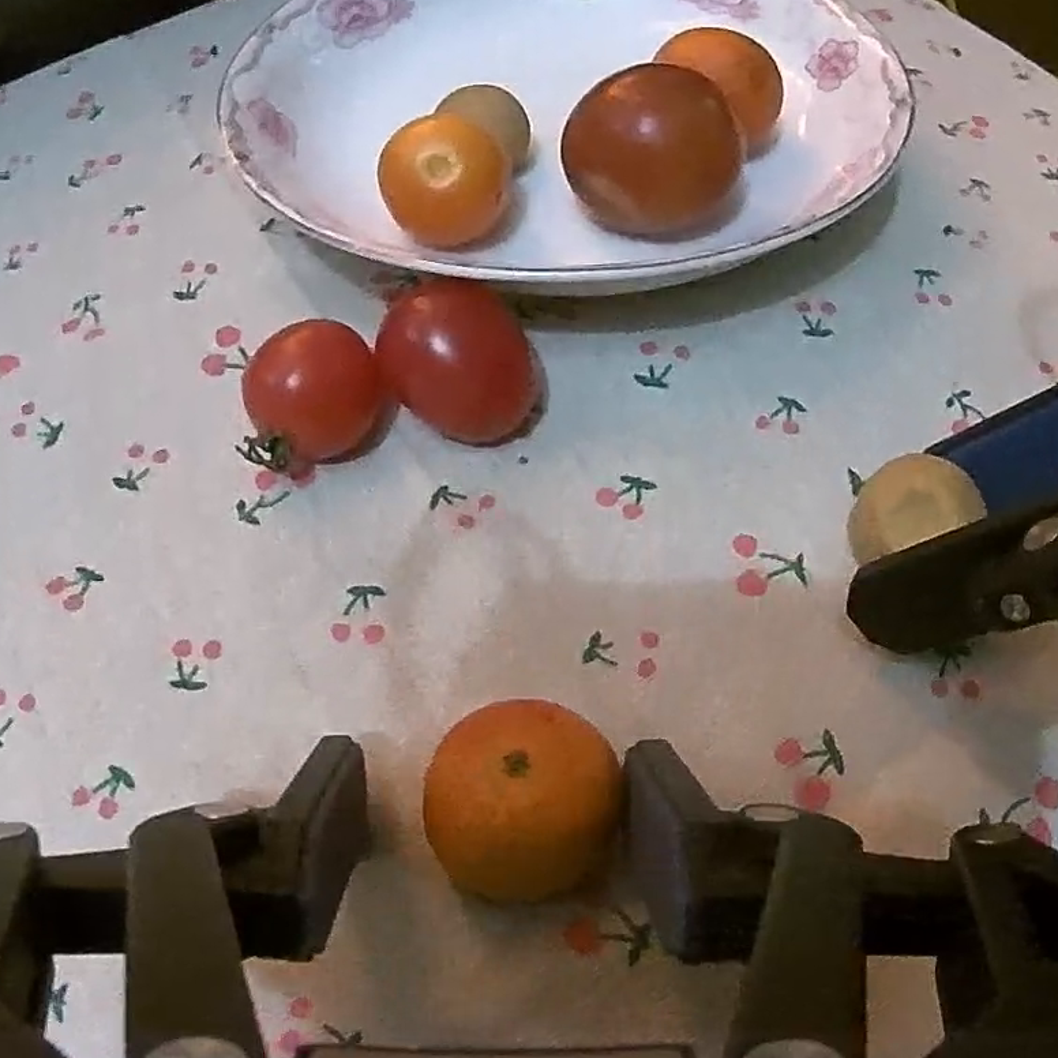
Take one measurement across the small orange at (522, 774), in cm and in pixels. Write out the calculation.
Physical size ≈ 3.0 cm
Edges: (522, 700), (522, 903)
Size in pixels = 903 - 700 = 203 px
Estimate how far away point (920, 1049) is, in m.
0.133
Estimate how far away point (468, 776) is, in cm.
13.9
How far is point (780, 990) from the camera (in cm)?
6.9
